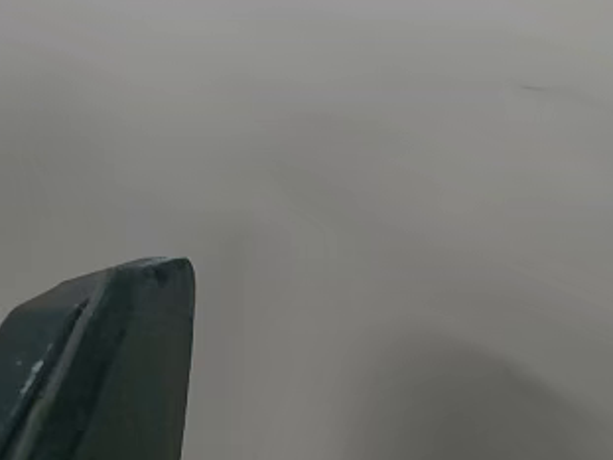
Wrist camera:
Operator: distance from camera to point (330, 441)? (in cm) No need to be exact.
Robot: Maybe 11cm.
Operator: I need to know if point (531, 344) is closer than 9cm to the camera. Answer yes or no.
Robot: no
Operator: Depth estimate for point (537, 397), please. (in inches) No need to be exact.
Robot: Maybe 4in.
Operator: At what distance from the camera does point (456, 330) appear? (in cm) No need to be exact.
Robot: Looks like 12cm.
